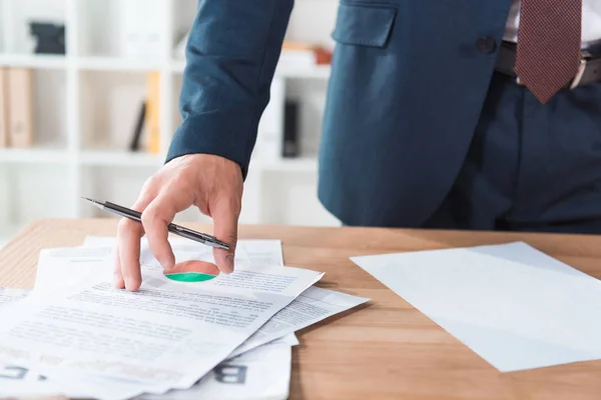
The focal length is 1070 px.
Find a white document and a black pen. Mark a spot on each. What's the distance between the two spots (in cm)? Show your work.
White document: pixel (188, 248), depth ≈ 109.2 cm
Black pen: pixel (169, 227), depth ≈ 102.8 cm
Difference across the image ≈ 2.6 cm
Depth difference = 109.2 − 102.8 = 6.4 cm
Straight-line distance = √(difference across the image² + depth difference²) = √(2.6² + 6.4²) = 6.9 cm
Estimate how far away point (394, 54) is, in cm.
123.1
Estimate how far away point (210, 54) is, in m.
1.126
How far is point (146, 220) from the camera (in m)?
1.004
